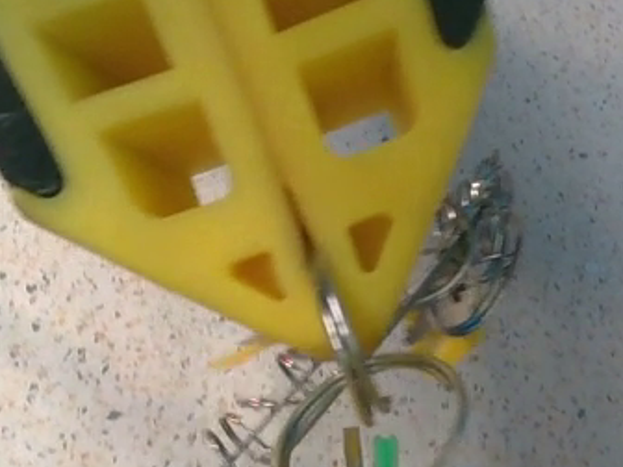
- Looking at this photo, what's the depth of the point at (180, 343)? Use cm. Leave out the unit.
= 29.6
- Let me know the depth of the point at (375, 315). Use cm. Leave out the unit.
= 8.0
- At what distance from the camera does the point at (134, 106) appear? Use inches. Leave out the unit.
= 2.8
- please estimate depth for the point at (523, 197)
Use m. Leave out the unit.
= 0.350
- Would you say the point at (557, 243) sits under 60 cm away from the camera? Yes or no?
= yes
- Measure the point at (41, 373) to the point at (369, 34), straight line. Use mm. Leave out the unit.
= 250
